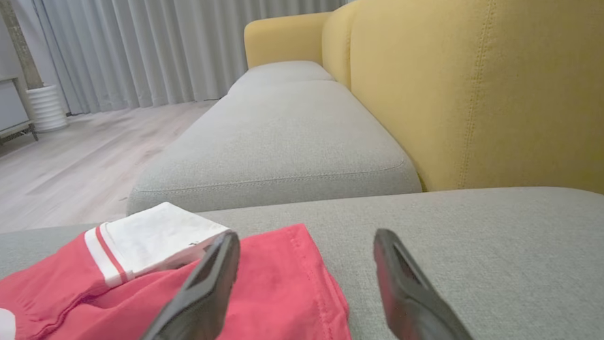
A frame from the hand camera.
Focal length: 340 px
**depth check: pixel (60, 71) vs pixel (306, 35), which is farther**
Pixel (60, 71), it's more distant.

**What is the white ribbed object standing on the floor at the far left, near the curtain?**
It is a plant pot with a trunk rising from it.

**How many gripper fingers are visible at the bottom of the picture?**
Two gripper fingers are visible.

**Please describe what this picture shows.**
The picture shows a grey and yellow sofa with a red and white cloth lying on it in front of a gripper, with a pale floor and grey curtains in the background.

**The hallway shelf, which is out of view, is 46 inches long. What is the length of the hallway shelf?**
46 inches

